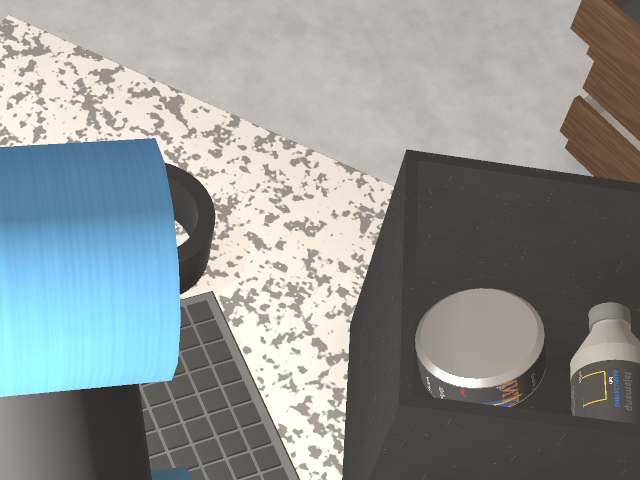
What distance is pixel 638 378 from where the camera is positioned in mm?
1076

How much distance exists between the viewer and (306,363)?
47.25 inches

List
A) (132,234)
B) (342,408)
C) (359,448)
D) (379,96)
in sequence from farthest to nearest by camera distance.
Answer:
(379,96) → (342,408) → (359,448) → (132,234)

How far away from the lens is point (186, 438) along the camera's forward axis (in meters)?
1.13

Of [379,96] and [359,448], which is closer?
[359,448]

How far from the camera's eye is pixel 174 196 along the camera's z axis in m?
1.24

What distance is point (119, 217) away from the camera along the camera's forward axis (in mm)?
584

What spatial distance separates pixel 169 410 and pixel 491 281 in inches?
10.11

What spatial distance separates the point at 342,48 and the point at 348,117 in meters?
0.15

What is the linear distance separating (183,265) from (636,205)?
1.129 ft

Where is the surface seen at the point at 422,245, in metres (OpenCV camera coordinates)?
(0.074, 0.004, 1.125)

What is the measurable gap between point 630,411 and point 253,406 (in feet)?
0.91

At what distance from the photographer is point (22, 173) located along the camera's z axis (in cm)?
58.8

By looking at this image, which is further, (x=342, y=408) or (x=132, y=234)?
(x=342, y=408)

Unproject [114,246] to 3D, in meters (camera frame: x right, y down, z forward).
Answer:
(-0.077, 0.002, 0.582)

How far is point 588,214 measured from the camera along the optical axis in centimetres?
108.5

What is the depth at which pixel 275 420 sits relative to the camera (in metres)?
1.17

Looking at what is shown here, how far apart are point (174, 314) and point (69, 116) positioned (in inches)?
29.24

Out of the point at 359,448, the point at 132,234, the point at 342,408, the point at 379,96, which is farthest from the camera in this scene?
the point at 379,96

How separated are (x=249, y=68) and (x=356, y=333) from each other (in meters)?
1.41

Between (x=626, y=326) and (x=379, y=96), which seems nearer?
(x=626, y=326)

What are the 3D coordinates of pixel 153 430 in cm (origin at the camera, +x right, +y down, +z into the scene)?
(-12.1, 13.9, 113.0)

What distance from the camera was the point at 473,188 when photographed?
106.9 cm
